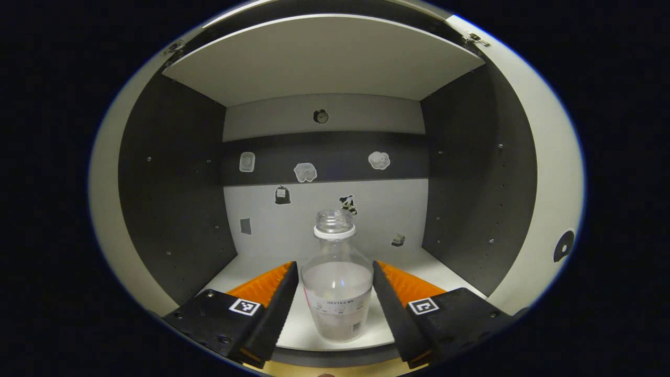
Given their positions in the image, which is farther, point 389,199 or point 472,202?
point 389,199

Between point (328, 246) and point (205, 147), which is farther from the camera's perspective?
point (205, 147)

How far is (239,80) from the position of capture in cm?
20.6

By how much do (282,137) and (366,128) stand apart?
0.179 m

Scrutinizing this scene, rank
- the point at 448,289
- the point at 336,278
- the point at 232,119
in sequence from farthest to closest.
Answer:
the point at 232,119
the point at 448,289
the point at 336,278

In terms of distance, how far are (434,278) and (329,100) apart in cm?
46.6

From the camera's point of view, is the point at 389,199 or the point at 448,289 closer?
the point at 448,289

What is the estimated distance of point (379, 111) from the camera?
1.059 ft

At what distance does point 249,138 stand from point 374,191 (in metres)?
0.303

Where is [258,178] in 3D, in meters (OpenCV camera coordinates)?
(-0.164, -0.032, 0.335)

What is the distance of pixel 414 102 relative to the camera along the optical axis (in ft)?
1.060

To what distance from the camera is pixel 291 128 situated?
0.322 metres

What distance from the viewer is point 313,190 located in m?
0.344

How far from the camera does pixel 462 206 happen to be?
0.235 meters

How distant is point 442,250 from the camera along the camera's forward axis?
28.6 cm

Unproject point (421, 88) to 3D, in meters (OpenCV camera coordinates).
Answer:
(0.185, -0.250, 0.256)

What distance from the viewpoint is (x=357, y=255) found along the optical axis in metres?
0.133

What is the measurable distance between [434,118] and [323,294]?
15.61 inches

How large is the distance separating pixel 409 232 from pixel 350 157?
245mm

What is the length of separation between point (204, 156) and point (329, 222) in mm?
311

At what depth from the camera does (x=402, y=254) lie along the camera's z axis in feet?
1.177

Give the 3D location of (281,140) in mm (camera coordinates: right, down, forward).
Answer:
(-112, -123, 323)

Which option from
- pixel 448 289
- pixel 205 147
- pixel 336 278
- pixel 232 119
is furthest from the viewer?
pixel 232 119
